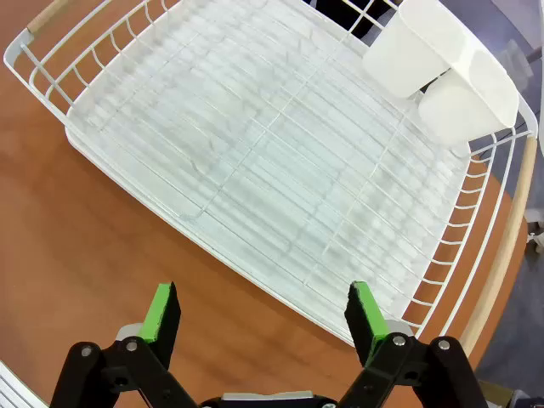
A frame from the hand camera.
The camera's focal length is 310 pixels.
does the surface at (141,97) exceed 130 mm in distance from the camera
Answer:
yep
What is the Euclidean distance between the surface at (269,19) and the surface at (225,161) (mm)?
Answer:
198 mm
What distance is the surface at (212,308) from the camera at (mm)?
Answer:
290 mm
